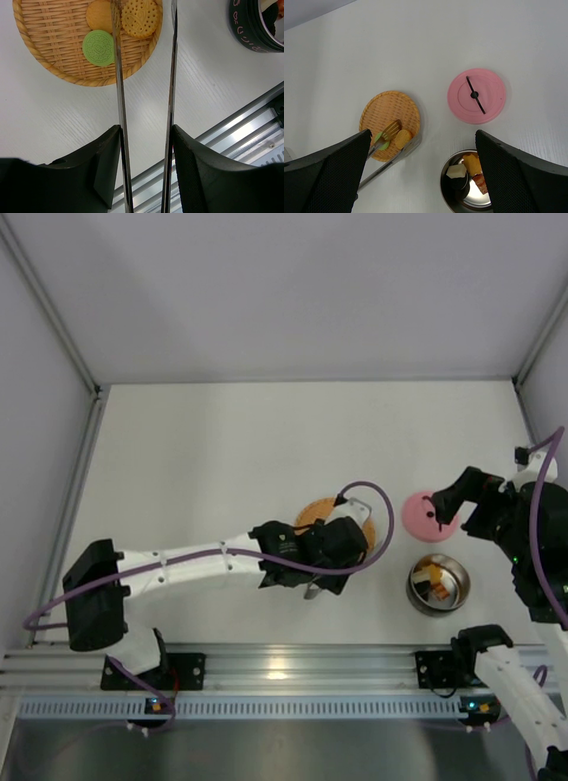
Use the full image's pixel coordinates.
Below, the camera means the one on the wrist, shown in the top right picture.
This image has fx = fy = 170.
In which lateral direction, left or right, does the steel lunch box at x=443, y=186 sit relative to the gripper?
right

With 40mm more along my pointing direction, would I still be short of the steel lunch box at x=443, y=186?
no

